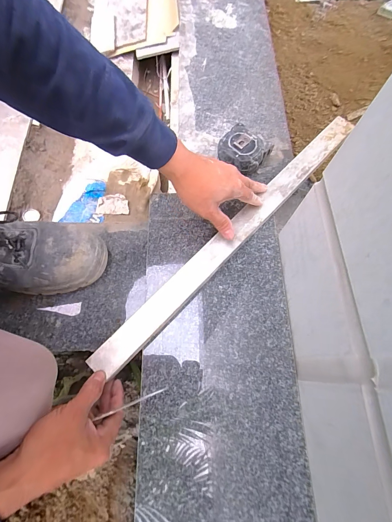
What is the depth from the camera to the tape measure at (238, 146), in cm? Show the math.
Edges: (220, 138), (261, 163)
Real size across the line of sight ~ 8.9 cm
Size in pixels = sqrt((261 - 220)**2 + (163 - 138)**2) = 48 px
Focal length ~ 270 px
Depth = focal length * real size / size in pixels = 270 * 8.9 / 48 = 50.1 cm
